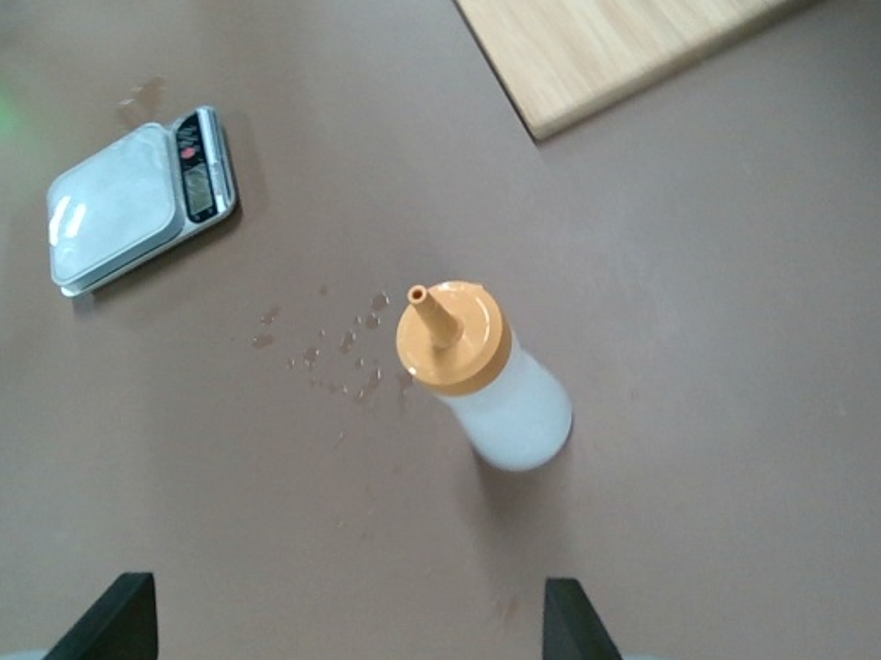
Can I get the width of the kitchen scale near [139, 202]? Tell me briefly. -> Roughly 0.203m.
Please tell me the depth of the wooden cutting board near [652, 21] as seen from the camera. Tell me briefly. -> Looks like 0.508m.
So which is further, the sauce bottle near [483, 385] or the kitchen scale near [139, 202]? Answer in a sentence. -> The farther one is the kitchen scale.
